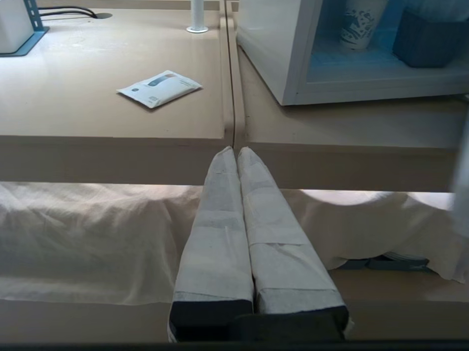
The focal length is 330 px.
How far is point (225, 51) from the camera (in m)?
0.67
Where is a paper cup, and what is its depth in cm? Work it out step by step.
Pixel: (365, 25)
Opposite edges: (343, 16), (378, 23)
Apparent size = √((378 - 343)² + (23 - 16)²) = 36 px
Actual size ≈ 6.0 cm
Depth = focal length · actual size / apparent size = 330 · 6.0 / 36 = 55.0 cm
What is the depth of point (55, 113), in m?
0.52
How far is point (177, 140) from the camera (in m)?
0.47
